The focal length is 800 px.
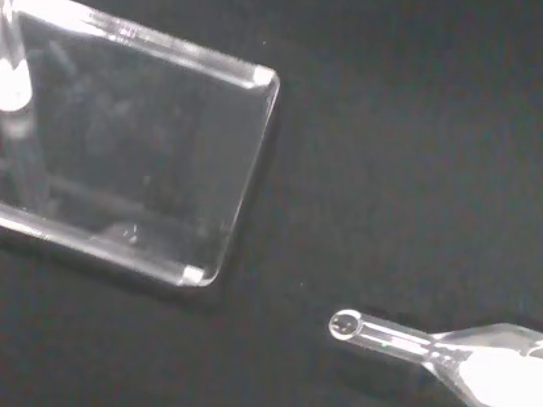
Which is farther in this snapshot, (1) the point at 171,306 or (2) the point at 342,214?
(2) the point at 342,214

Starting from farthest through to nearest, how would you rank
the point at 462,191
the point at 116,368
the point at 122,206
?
the point at 462,191 → the point at 122,206 → the point at 116,368

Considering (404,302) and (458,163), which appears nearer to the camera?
(404,302)

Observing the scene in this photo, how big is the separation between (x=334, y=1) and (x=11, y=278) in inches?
7.26

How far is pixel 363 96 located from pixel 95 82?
0.113 m

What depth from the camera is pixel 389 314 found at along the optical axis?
0.314 metres

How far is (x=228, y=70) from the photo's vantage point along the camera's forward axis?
1.107ft

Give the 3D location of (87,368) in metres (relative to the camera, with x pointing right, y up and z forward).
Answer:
(-0.066, -0.059, 0.285)

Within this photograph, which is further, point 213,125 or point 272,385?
point 213,125

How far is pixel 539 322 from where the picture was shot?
32.5 centimetres

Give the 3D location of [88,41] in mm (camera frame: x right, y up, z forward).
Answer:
(-76, 68, 330)

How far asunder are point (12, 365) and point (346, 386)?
0.121 m

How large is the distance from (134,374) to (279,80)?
0.448ft

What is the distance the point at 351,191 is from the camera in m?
0.329

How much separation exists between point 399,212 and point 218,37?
0.348ft

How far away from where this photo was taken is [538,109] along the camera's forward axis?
0.360 m

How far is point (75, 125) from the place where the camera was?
0.316 metres

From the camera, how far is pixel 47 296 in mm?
291

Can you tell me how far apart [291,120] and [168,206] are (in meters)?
0.065

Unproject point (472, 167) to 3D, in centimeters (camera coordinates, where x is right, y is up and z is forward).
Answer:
(8.4, 1.5, 34.4)

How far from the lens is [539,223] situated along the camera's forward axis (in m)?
0.340

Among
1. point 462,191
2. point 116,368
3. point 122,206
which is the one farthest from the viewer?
point 462,191

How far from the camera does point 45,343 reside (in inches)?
11.22
